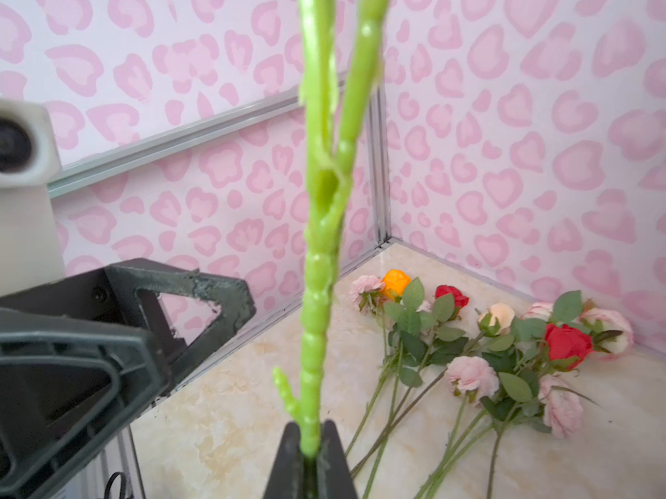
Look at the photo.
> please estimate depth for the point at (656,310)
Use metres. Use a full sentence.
The point at (656,310) has a depth from the camera of 0.529 metres.
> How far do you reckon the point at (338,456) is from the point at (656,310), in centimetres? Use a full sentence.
The distance separating the point at (338,456) and the point at (656,310) is roughly 66.8 centimetres.
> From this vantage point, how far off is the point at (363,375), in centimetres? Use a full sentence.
Looking through the camera, the point at (363,375) is about 56.0 centimetres away.
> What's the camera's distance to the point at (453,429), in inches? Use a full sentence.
The camera is separated from the point at (453,429) by 18.1 inches.
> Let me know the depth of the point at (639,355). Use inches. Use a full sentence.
From the viewpoint of this photo, the point at (639,355) is 20.8 inches away.
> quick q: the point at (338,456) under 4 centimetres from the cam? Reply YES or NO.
NO
